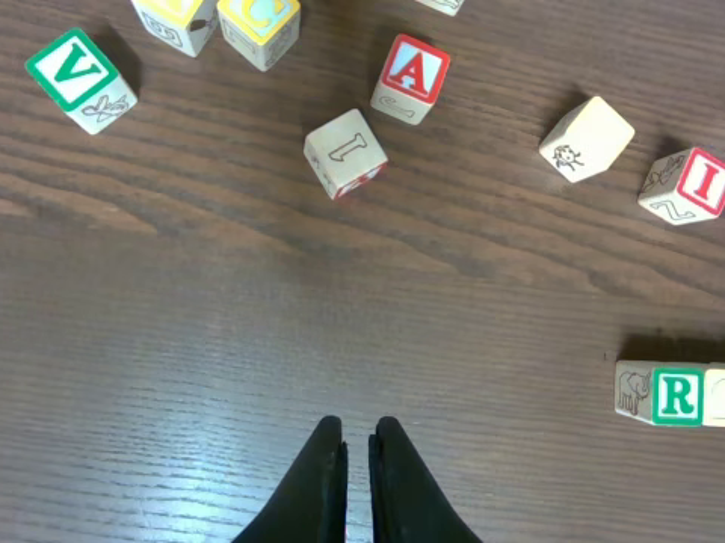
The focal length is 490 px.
Estimate depth: point x=632, y=153. Answer: Approximately 294 millimeters.
Estimate depth: point x=320, y=223. Answer: Approximately 262 millimeters.
Estimate depth: point x=404, y=338. Answer: Approximately 266 millimeters.
Estimate depth: point x=97, y=311. Answer: Approximately 242 millimeters.
Estimate depth: point x=509, y=302. Answer: Approximately 276 millimeters.
Estimate depth: point x=518, y=427. Answer: Approximately 273 millimeters.
Checking: how far is point x=706, y=88 from my camera right now? Answer: Approximately 304 millimeters.
Checking: how far is point x=632, y=153 from point x=320, y=223? Answer: Approximately 191 millimeters.
